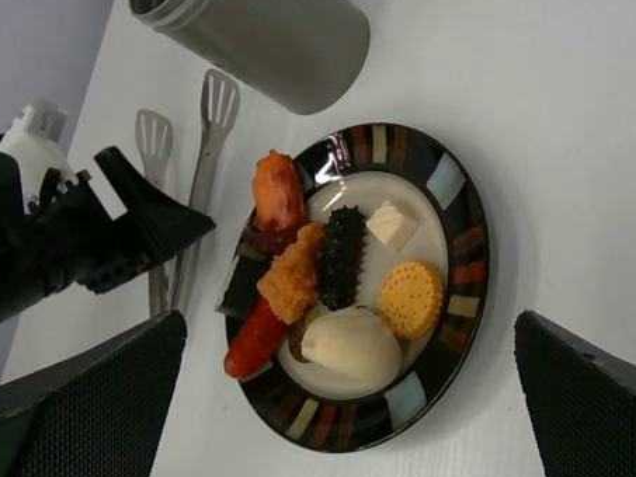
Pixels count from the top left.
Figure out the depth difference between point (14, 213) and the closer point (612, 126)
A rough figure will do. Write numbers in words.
Three inches.
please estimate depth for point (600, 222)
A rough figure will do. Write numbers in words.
Eleven inches.
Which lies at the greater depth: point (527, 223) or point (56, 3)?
Point (56, 3).
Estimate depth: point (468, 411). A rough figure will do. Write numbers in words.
Twelve inches.
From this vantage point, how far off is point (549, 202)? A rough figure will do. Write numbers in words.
Twelve inches.
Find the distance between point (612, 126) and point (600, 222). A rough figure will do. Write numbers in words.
Two inches.
